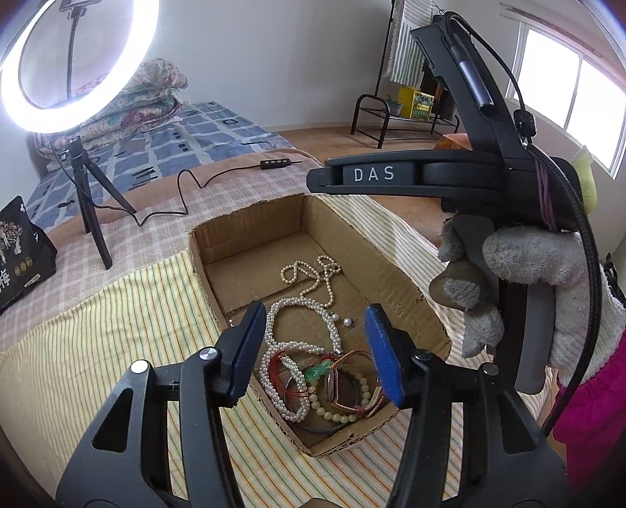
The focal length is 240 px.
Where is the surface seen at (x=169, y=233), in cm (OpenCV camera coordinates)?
(-22.5, -2.1, 32.7)

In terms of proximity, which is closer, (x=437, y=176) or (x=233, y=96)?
(x=437, y=176)

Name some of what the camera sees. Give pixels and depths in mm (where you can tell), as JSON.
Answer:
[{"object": "open cardboard box", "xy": [250, 219], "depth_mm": 291}, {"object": "green jade pendant", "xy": [319, 369], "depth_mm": 197}, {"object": "thin pearl necklace", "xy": [313, 274]}]

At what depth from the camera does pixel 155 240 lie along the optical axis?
1.021ft

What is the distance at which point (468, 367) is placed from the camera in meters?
0.216

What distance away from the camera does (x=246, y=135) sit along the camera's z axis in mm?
719

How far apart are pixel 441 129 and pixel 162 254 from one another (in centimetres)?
324.7

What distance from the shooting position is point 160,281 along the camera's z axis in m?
0.258

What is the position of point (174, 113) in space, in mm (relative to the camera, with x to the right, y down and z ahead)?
(-610, -586, 808)

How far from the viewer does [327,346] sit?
0.753ft

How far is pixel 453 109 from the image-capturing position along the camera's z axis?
1.814 meters

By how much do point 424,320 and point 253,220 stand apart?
0.748ft

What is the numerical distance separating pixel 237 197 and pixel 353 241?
0.780 ft

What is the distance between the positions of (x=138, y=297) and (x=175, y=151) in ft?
1.772

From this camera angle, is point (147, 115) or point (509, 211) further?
point (147, 115)

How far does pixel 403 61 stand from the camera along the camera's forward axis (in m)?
1.343

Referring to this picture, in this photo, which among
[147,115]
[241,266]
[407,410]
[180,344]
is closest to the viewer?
[407,410]

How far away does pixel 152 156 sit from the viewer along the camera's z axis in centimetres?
57.3
